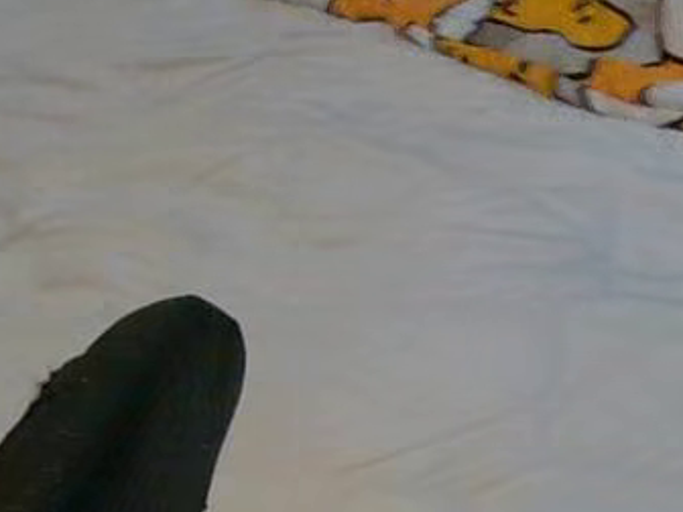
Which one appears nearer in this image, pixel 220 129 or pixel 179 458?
pixel 179 458

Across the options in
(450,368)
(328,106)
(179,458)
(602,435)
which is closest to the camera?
(179,458)

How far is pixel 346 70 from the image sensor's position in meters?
0.662

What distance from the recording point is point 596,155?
0.498 metres

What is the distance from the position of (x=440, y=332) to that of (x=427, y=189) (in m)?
0.127

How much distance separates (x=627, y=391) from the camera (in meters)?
0.357

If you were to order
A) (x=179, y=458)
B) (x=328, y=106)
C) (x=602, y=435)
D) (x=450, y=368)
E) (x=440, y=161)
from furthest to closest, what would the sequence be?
(x=328, y=106) → (x=440, y=161) → (x=450, y=368) → (x=602, y=435) → (x=179, y=458)

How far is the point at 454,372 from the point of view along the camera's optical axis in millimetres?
384

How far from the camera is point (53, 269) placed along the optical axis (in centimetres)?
51.3

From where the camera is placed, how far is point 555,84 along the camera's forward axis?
0.572 metres

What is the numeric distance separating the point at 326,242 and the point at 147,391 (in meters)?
0.404

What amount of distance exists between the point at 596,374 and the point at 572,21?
0.339m

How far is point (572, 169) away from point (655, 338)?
146 millimetres

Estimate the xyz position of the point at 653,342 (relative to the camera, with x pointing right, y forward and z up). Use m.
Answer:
(0.146, 0.375, -0.041)

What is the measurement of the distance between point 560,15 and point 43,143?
0.399m

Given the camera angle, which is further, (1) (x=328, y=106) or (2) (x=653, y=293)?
(1) (x=328, y=106)

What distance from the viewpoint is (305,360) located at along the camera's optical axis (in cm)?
40.8

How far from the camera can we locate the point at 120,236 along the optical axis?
0.529 metres

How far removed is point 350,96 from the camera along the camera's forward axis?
625 millimetres

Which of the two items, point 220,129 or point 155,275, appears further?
point 220,129

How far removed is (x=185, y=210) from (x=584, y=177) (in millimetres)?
247

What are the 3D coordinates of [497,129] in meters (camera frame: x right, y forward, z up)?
(0.103, 0.546, 0.083)

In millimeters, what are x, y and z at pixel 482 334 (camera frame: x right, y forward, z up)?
(69, 400, -38)
